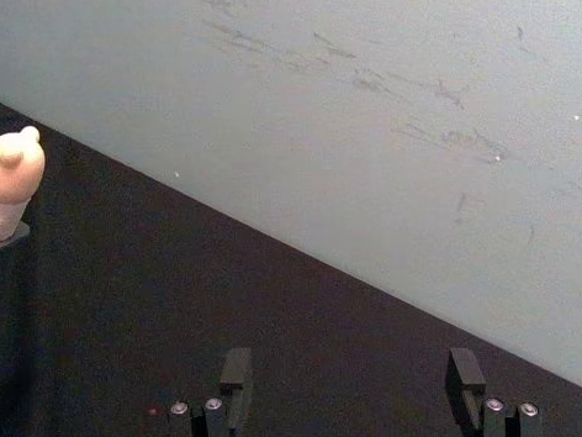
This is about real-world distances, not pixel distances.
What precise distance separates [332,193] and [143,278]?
175mm

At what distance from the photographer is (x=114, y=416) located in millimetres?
262

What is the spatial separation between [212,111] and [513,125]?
10.14 inches

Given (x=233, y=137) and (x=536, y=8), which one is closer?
(x=536, y=8)

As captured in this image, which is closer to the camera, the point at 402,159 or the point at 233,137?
the point at 402,159

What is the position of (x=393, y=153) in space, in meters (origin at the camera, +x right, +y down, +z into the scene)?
(0.086, -0.054, 0.401)

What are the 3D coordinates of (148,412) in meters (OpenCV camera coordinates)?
(-0.077, 0.105, 0.270)

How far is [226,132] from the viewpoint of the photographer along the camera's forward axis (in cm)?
44.8

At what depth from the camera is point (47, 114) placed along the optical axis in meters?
0.51

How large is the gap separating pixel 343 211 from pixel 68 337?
240mm

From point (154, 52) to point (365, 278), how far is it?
0.925ft

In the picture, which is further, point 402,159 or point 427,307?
point 427,307

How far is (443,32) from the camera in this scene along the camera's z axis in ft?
1.16

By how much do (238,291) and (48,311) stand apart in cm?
12.7

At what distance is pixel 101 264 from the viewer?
0.35m

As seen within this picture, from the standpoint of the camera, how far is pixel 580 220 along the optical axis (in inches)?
14.47

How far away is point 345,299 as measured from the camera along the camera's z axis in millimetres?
407

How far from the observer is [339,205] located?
43.5cm

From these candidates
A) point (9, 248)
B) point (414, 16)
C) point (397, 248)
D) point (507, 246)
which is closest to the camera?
point (9, 248)

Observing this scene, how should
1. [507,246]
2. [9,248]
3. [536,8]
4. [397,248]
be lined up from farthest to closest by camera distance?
[397,248] > [507,246] > [536,8] > [9,248]

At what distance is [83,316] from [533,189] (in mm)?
337

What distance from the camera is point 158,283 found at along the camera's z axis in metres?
0.35

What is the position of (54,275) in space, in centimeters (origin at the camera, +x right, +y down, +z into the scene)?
(-15.4, 3.8, 33.0)
